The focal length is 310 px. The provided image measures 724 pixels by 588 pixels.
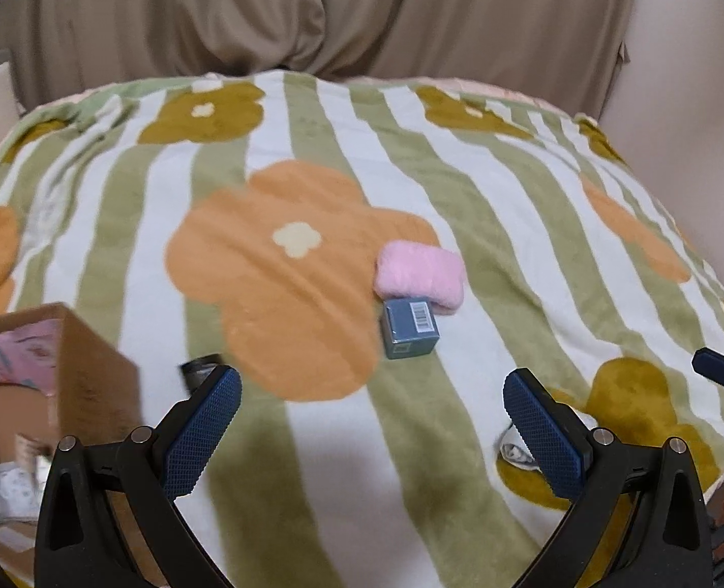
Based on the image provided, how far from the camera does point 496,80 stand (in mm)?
782

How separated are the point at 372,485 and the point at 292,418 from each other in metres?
0.076

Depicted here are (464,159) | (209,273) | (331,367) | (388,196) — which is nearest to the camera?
(331,367)

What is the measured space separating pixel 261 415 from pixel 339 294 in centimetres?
11.9

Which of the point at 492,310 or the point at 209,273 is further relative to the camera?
the point at 492,310

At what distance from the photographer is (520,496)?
0.582 feet

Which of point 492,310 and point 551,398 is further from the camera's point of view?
point 492,310

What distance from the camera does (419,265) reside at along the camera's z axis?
0.261 m

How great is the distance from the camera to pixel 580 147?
0.647 m

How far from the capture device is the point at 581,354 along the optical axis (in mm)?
264

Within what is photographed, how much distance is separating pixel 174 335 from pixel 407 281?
0.656 feet

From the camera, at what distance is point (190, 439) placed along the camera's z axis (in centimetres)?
7.1

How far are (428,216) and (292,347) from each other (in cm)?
19.8

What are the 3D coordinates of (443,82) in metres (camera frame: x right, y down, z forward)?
(0.228, -0.605, 0.725)

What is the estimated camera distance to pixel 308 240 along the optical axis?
28.9cm

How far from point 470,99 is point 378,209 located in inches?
22.30

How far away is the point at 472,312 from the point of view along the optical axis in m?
0.285

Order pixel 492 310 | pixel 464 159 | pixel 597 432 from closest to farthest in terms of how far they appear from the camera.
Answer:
1. pixel 597 432
2. pixel 492 310
3. pixel 464 159

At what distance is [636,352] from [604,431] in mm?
327

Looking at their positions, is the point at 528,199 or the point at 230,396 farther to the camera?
the point at 528,199

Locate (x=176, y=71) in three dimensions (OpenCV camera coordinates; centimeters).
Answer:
(-54.5, -62.7, 61.0)

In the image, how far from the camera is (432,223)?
0.320 m

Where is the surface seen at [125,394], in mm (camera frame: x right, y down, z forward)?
(-165, 72, 163)
